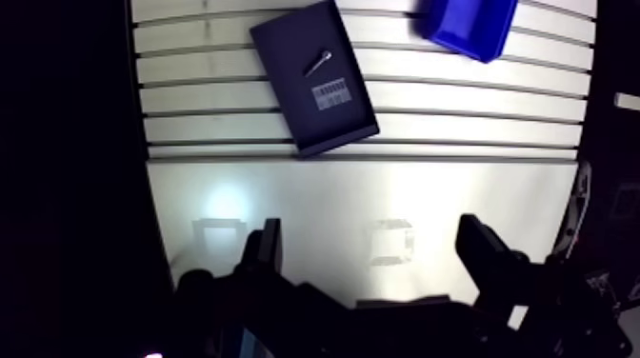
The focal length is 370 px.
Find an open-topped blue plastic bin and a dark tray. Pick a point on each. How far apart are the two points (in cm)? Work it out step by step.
Open-topped blue plastic bin: pixel (465, 25), depth ~ 48.5 cm
Dark tray: pixel (323, 98), depth ~ 53.4 cm
Offset across the image ~ 24.8 cm
Depth offset = 53.4 - 48.5 = 4.9 cm
Distance = sqrt(offset across the image**2 + depth offset**2) = sqrt(24.8**2 + 4.9**2) = 25.3 cm
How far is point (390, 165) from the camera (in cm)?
57.3
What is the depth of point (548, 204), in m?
0.601
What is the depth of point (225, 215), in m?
0.613
